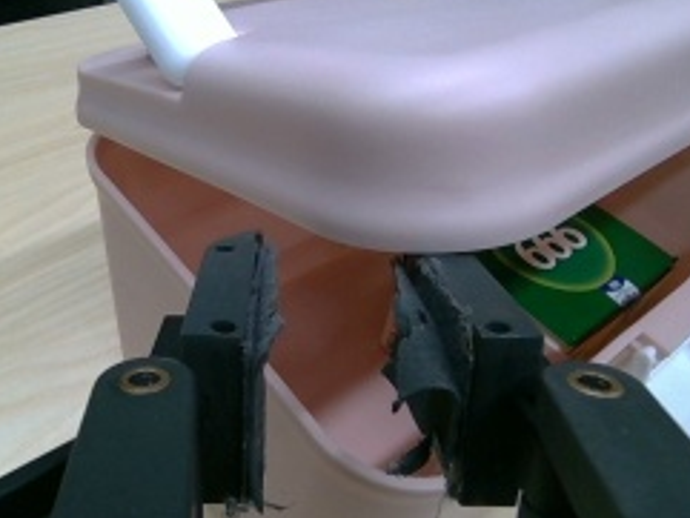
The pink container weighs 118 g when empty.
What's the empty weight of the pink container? It weighs 118 g empty.
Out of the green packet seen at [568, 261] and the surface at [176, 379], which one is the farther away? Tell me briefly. Probably the green packet seen at [568, 261].
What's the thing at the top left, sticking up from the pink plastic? A white handle
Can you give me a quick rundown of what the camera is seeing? A black two-fingered gripper with worn, torn padding is reaching in at a pink plastic container. The container's lid is partly open, and a green packet is visible inside. It all sits on a light wood-grain surface.
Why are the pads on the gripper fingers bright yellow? They aren't yellow, the finger pads are dark grey or black.
